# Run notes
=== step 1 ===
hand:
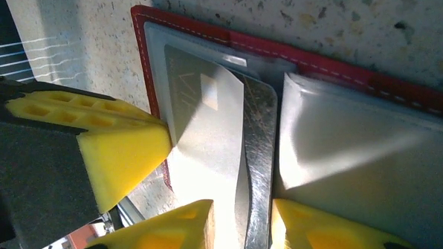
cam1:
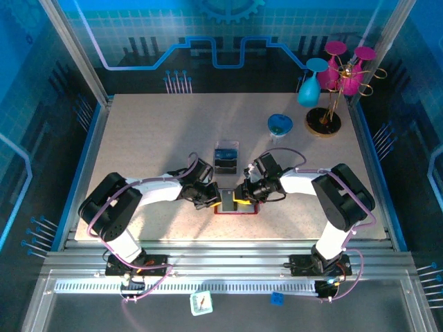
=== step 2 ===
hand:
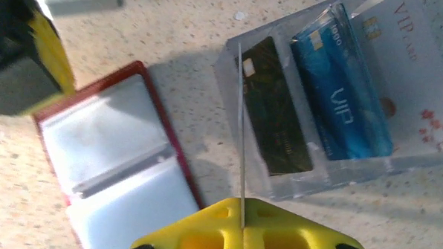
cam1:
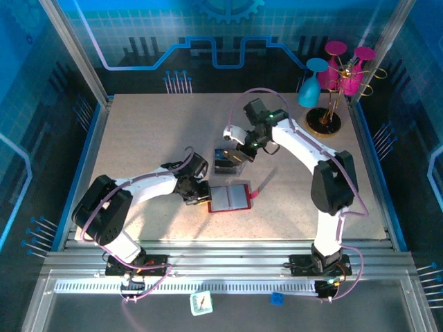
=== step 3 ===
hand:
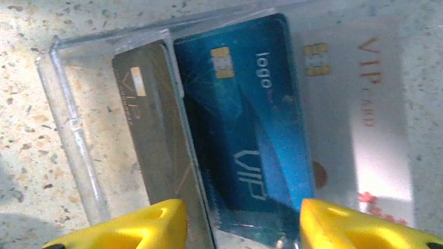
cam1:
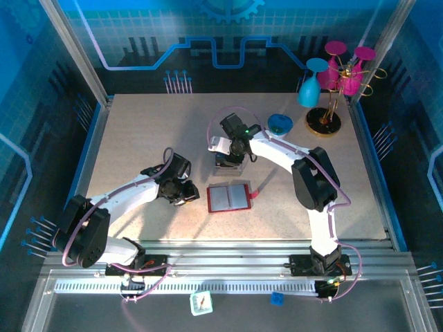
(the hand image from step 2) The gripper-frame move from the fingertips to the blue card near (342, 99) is 6 centimeters to the right, 0 centimeters up and 8 centimeters forward.
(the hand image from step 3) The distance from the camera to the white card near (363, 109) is 10 centimeters.
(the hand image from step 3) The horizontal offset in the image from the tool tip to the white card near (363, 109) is 4 centimeters to the right.
